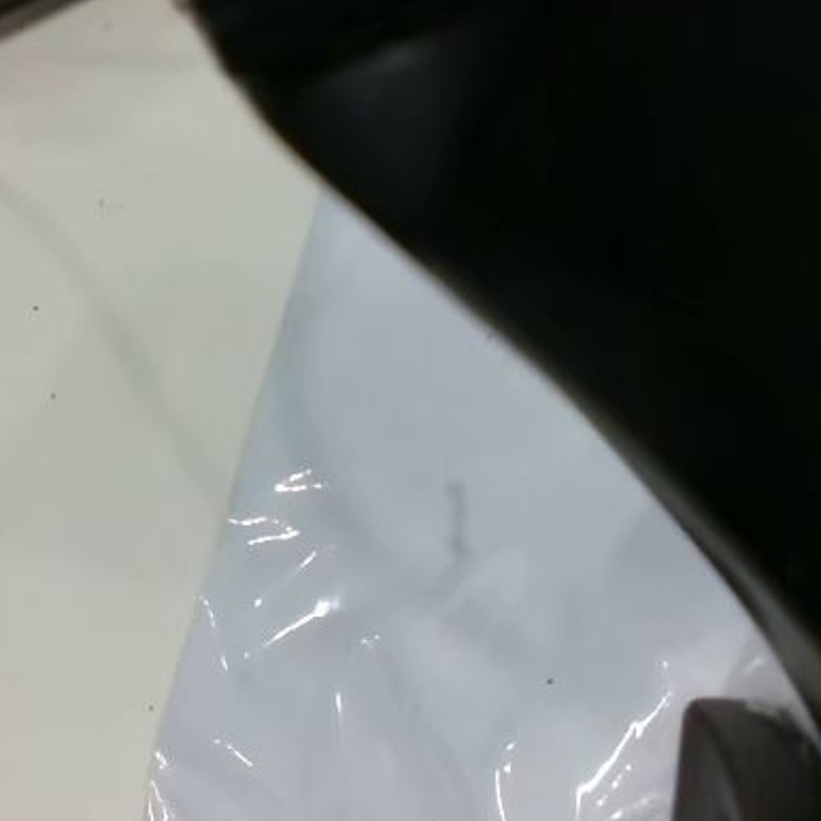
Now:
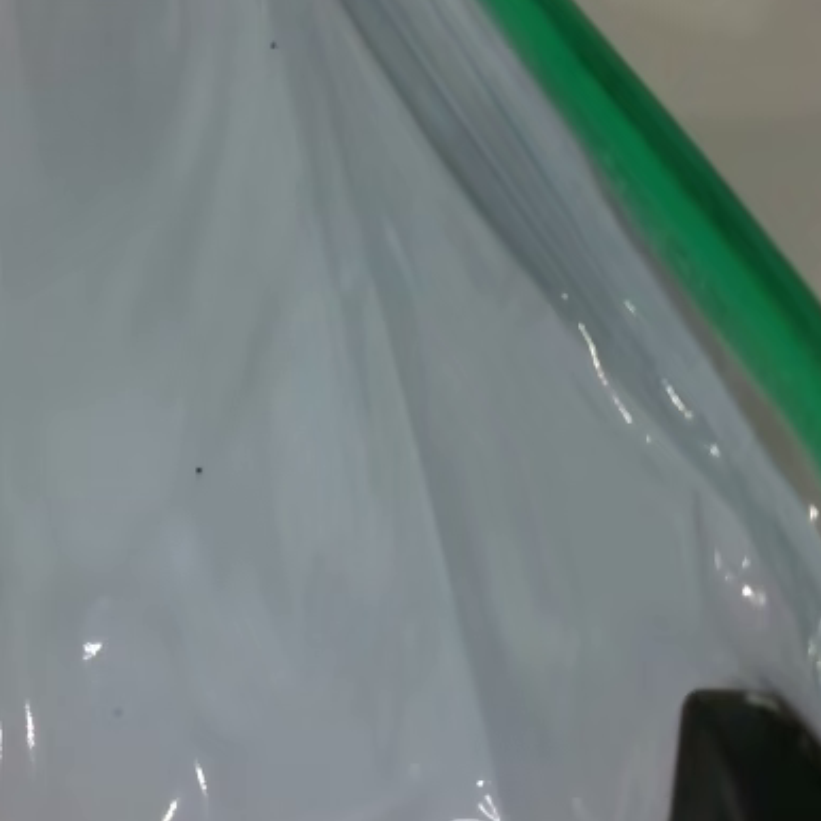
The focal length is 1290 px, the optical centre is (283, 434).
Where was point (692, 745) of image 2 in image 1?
on the gripper
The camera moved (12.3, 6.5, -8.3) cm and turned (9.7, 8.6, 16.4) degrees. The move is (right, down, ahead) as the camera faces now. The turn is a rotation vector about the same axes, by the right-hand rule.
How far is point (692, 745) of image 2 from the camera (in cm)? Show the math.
In image 1: it moves with the camera, so can't triangulate
Depth by eye ≈ 11.5 cm
